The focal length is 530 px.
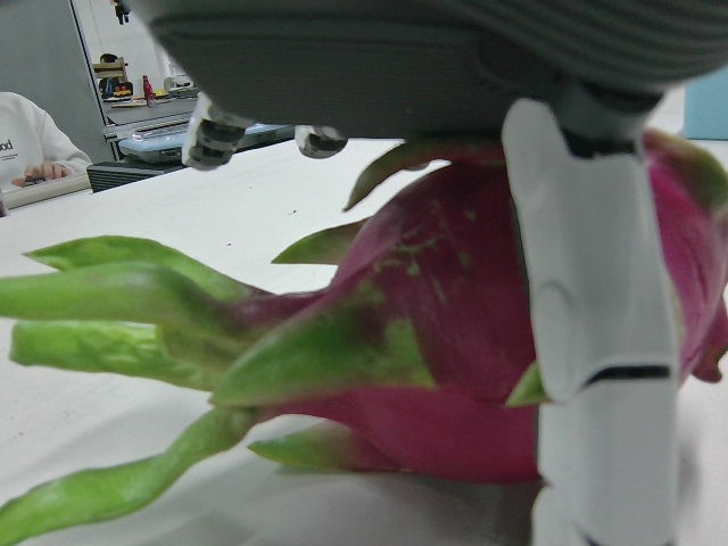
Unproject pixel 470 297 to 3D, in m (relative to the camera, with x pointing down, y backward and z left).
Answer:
(0.005, -0.103, -0.021)

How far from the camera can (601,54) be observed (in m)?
0.07

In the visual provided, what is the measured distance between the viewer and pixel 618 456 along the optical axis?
7.0 centimetres

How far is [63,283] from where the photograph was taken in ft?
0.38

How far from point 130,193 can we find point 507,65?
0.61 meters

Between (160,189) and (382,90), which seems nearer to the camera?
(382,90)

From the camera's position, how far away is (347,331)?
10.9cm

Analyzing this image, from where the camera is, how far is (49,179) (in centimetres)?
114.5

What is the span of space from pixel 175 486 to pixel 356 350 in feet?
0.36

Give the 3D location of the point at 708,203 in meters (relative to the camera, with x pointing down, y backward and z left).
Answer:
(-0.016, -0.127, -0.083)

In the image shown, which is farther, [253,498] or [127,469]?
[253,498]

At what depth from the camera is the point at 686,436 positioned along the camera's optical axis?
0.18 m

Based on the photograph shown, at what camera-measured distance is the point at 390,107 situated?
0.312 ft

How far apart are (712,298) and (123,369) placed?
0.503ft

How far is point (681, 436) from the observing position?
0.593 ft

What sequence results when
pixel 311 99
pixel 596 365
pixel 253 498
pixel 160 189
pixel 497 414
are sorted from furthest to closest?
pixel 160 189, pixel 253 498, pixel 497 414, pixel 311 99, pixel 596 365

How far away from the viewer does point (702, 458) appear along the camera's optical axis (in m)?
0.17

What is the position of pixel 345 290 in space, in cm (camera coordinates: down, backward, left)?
(0.4, -11.2, 0.4)

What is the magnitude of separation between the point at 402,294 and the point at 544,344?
0.117 feet

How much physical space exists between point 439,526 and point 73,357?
0.11m

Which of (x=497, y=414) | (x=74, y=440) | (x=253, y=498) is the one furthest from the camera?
(x=74, y=440)

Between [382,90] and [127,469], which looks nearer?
[382,90]

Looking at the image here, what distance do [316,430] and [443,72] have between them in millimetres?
133
